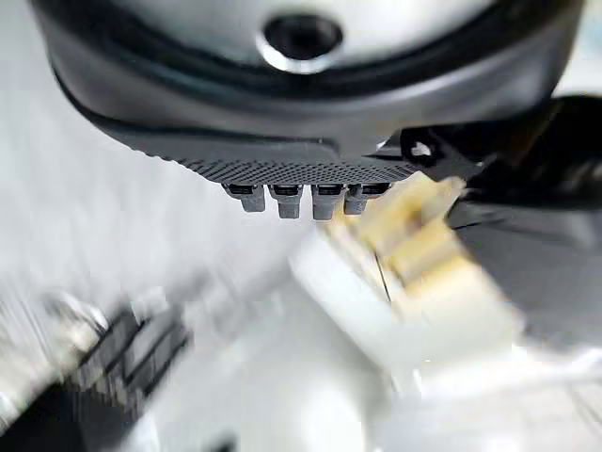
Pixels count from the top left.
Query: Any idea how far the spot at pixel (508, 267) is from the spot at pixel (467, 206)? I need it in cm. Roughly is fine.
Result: 4
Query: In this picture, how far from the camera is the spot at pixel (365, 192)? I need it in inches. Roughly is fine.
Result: 6
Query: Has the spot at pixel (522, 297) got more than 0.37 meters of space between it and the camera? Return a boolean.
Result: false
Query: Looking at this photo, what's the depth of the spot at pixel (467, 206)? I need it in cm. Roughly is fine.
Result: 13
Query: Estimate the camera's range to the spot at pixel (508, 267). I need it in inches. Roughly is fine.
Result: 6
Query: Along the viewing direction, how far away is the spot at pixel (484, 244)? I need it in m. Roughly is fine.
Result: 0.14
